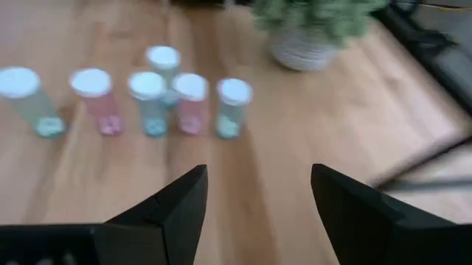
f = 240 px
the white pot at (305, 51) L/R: Right
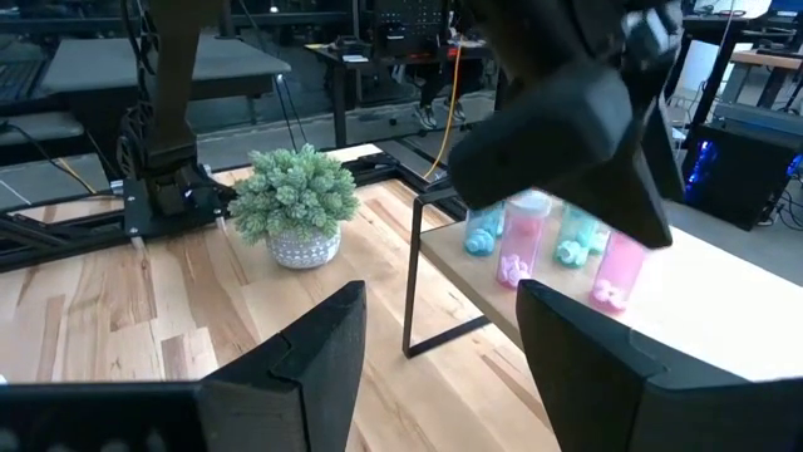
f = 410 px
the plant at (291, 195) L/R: Left
